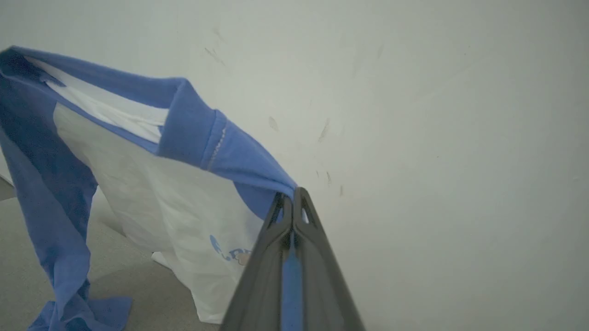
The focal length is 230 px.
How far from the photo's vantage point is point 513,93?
22.4 cm

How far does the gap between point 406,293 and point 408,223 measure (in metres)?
0.11

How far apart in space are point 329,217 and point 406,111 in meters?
0.16

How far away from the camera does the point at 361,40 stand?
275 millimetres

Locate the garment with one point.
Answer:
(184, 206)

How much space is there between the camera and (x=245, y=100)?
1.117 feet

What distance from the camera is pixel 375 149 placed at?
10.42 inches

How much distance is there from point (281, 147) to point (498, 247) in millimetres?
277

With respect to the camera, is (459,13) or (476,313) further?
(476,313)

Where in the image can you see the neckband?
(186, 122)

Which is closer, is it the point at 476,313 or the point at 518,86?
the point at 518,86

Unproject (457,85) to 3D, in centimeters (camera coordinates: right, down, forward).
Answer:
(17.8, -8.7, 24.1)

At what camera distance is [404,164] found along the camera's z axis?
0.839 ft

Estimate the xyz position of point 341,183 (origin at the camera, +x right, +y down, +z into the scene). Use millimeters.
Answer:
(60, 23, 282)

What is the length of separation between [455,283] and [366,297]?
11.8 cm

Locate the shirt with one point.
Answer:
(152, 193)

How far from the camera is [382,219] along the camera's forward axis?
10.86 inches

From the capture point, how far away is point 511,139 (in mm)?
229

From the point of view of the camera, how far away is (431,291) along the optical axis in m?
0.29
